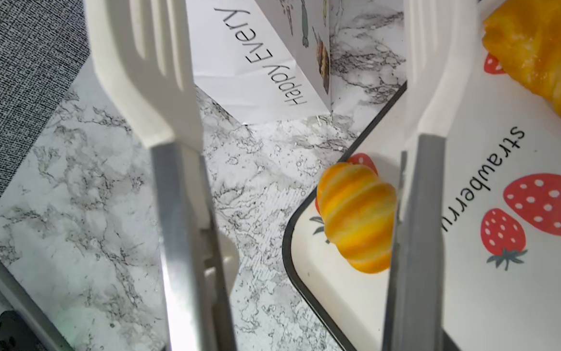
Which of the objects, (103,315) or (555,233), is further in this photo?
(103,315)

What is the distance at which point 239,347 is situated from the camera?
1.081ft

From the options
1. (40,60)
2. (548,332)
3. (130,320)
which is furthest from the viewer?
(40,60)

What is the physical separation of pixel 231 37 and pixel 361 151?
0.159 m

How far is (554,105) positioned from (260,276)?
30.1cm

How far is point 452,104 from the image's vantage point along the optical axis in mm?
60

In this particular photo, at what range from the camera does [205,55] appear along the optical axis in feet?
0.826

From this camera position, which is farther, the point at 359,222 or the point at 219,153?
the point at 219,153

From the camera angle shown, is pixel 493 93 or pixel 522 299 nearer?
pixel 522 299

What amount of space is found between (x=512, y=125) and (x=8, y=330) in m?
0.605

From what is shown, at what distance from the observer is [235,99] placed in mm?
322

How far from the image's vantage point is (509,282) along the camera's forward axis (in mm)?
245

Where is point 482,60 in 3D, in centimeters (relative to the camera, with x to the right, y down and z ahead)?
(19.7, -10.4, 28.6)

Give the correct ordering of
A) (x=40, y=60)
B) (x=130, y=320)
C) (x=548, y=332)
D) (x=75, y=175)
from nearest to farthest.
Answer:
(x=548, y=332), (x=130, y=320), (x=75, y=175), (x=40, y=60)

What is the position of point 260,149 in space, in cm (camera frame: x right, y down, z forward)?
(-2.2, -3.0, 37.5)

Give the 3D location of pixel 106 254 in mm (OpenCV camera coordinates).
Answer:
(-208, 86, 432)

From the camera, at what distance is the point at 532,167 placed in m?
0.252

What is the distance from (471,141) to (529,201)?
0.064 m

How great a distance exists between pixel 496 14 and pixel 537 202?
15.8cm

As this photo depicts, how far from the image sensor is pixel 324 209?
0.277 meters

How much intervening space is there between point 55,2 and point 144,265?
0.460m

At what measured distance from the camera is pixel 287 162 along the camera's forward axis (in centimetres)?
35.7

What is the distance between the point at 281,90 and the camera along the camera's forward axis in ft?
0.963
